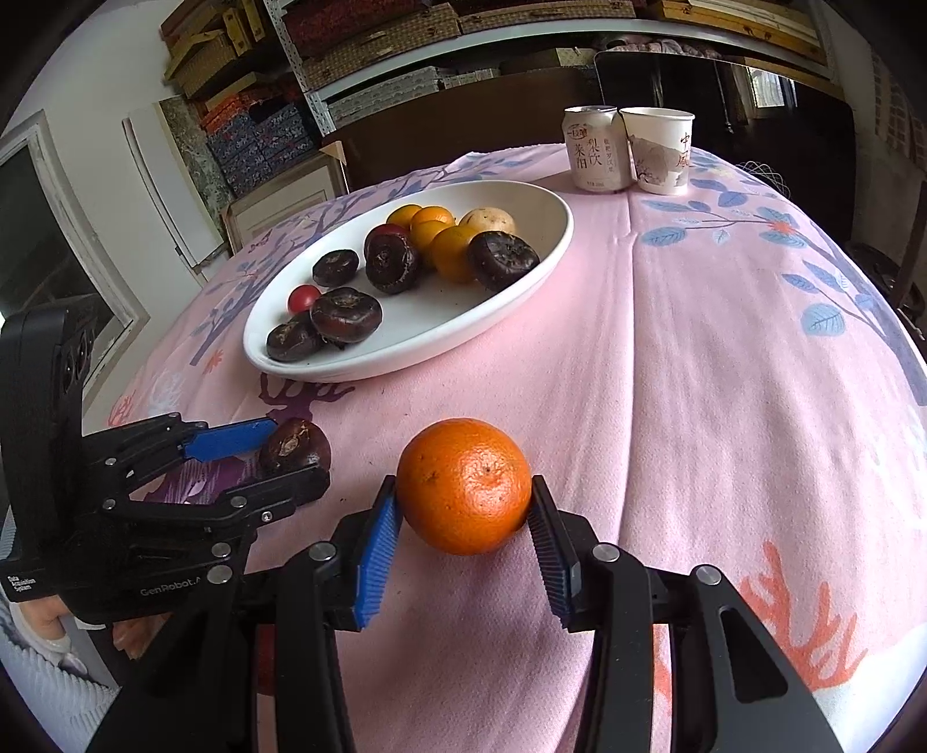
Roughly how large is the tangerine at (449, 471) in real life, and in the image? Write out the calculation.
Real size ≈ 4.3 cm
Edge pixels: (416, 436), (512, 536)
Apparent size = √((512 - 416)² + (536 - 436)²) = 139 px
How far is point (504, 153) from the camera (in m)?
0.46
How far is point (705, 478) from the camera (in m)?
0.11
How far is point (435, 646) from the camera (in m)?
0.10
